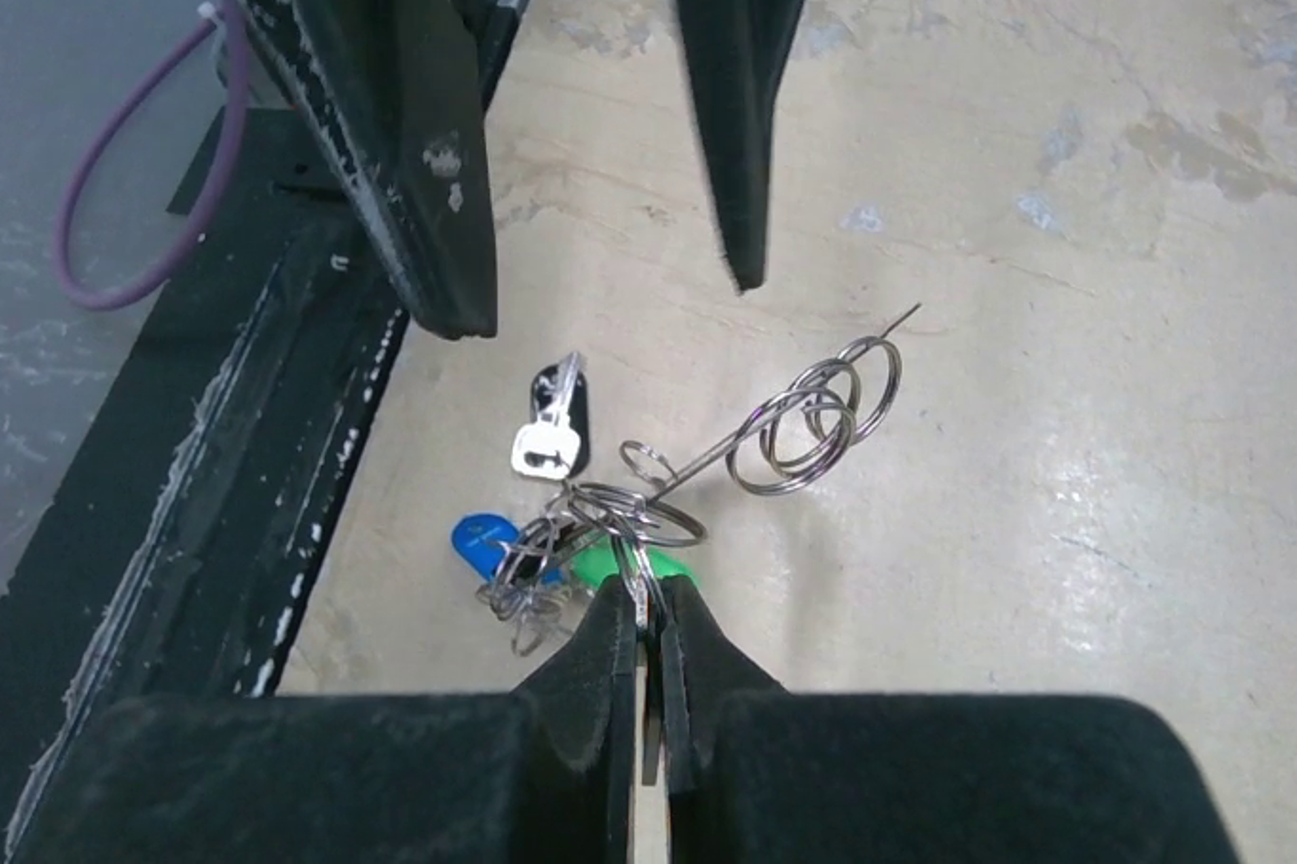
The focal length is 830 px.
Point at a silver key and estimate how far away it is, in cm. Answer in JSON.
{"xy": [547, 445], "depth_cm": 31.3}
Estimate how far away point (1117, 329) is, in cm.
31.1
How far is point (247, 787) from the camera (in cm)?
3.2
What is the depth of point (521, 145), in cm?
37.9
